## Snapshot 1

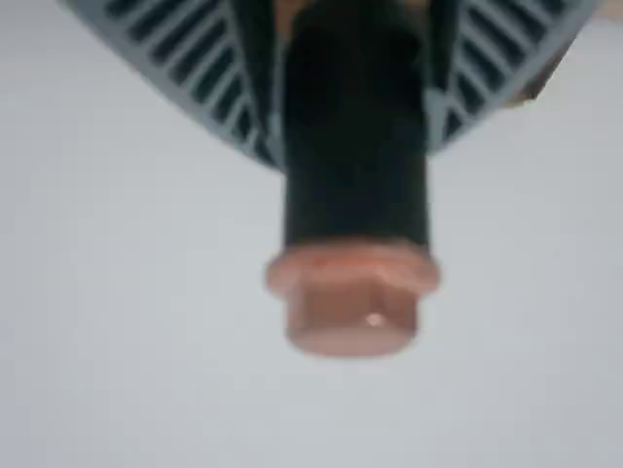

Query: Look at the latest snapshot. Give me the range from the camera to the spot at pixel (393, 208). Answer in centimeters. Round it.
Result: 10 centimetres
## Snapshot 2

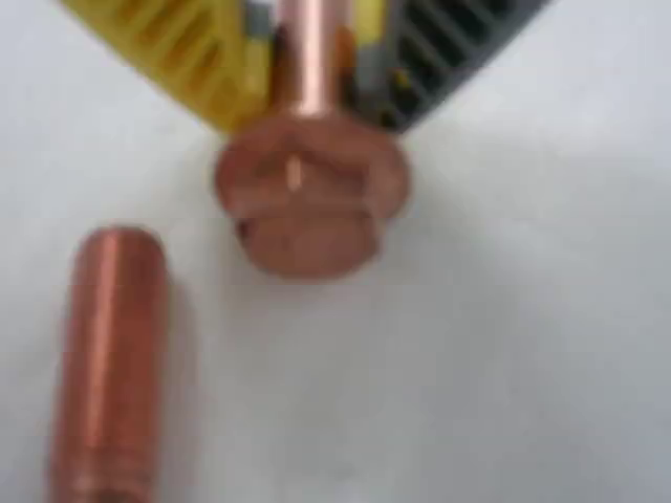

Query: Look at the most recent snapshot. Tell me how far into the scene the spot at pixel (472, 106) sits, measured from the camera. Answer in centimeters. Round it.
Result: 11 centimetres
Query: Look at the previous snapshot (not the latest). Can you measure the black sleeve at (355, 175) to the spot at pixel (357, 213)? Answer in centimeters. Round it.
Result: 1 centimetre
